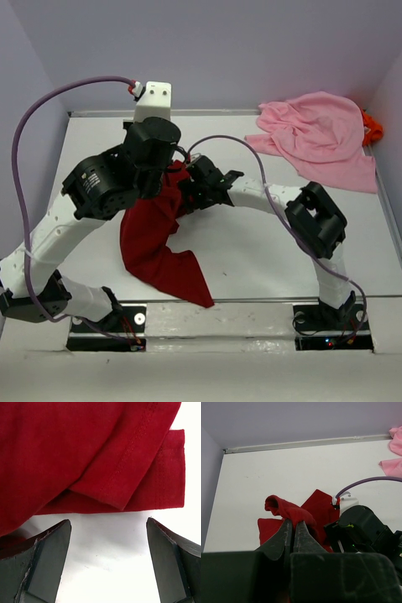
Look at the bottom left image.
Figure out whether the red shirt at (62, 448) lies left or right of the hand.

left

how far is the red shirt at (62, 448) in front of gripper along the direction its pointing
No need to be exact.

approximately 4 cm

